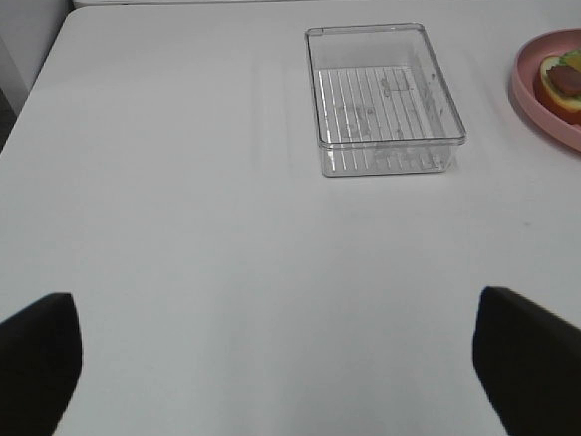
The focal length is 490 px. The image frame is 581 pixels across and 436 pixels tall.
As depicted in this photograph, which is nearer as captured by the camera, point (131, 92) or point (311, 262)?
point (311, 262)

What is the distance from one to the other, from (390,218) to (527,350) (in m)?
0.350

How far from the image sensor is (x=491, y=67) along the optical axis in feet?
1.921

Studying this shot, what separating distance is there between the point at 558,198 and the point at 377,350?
0.771 ft

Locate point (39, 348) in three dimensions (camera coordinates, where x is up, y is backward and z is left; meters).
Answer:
(-0.026, -0.101, 0.051)

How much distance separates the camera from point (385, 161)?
0.474 m

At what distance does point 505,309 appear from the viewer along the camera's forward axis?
4.31 inches

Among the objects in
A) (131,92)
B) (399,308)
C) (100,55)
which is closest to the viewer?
(399,308)

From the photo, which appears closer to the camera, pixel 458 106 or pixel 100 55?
pixel 458 106

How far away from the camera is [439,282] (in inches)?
16.08

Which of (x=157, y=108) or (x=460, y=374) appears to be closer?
(x=460, y=374)

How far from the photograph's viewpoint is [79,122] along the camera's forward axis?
0.526m

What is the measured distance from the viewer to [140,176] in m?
0.479

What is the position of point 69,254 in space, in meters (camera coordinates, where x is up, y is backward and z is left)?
(-0.032, -0.423, 0.191)

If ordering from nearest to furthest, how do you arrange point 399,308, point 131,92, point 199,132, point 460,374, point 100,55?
point 460,374, point 399,308, point 199,132, point 131,92, point 100,55

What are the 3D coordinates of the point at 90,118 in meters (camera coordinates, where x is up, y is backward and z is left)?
(0.109, -0.529, 0.218)

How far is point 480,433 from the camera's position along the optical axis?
13.37 inches

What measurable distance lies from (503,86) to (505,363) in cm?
52.5

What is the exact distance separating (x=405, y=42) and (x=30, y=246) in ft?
1.463

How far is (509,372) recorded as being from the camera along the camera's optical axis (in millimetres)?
109

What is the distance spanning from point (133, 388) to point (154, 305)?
6.4 cm

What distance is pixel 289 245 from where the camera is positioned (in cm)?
42.9

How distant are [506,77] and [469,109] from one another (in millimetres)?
78
